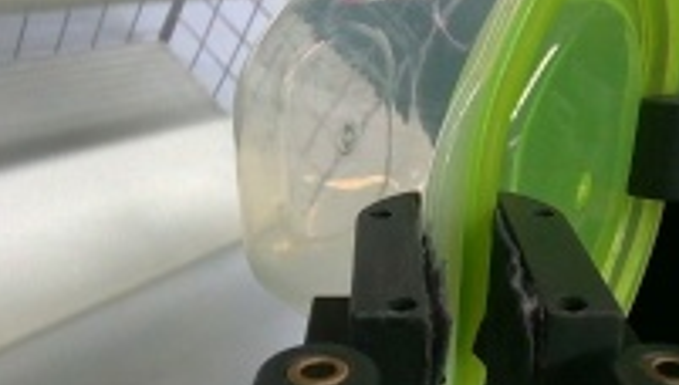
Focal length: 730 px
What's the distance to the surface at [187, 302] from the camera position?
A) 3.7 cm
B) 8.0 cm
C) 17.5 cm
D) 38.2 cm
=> D
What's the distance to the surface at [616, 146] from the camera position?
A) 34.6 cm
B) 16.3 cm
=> B
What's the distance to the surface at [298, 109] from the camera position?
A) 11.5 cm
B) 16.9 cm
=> B
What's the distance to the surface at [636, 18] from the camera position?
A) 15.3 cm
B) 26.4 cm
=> A
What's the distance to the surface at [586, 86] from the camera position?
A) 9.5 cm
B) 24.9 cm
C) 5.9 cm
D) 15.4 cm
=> D
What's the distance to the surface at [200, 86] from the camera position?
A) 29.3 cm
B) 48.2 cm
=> B
